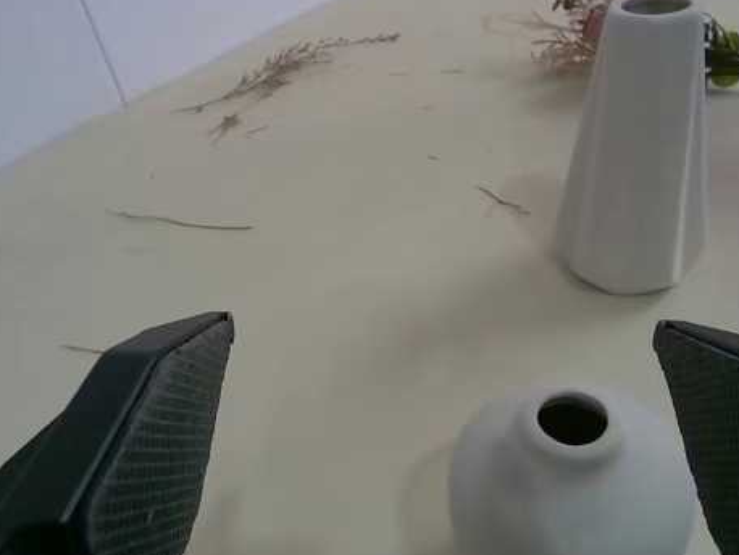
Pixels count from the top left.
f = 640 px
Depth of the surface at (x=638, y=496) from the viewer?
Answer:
Around 13.4 centimeters
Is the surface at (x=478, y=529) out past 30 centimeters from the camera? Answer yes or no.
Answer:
No
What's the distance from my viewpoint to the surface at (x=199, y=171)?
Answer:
Around 49.3 centimeters
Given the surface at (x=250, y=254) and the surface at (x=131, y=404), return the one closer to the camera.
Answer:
The surface at (x=131, y=404)
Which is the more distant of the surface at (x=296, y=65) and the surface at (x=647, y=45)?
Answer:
The surface at (x=296, y=65)
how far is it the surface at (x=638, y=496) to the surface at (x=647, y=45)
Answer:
Around 19.7 centimeters
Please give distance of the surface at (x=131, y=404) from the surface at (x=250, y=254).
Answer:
Around 31.2 centimeters
